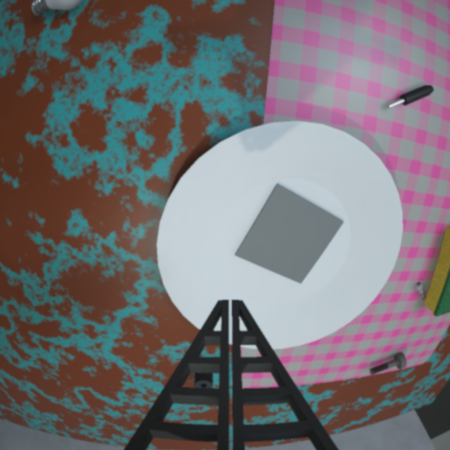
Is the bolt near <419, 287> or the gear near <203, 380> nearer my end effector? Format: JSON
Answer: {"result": "gear"}
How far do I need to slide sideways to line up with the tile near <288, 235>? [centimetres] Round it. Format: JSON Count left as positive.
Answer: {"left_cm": -5}
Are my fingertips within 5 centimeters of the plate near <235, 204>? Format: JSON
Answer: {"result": false}
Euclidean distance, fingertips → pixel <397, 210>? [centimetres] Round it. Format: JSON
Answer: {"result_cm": 17}
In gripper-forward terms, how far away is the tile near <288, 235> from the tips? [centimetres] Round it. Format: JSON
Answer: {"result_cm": 11}
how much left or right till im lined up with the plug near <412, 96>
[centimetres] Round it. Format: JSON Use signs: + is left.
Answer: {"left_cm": -15}
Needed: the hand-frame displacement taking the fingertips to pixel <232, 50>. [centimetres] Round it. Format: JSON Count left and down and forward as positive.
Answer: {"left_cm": 0, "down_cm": -13, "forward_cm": 12}
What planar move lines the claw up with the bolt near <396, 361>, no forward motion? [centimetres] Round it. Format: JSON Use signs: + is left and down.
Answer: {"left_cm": -23, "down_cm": 21}
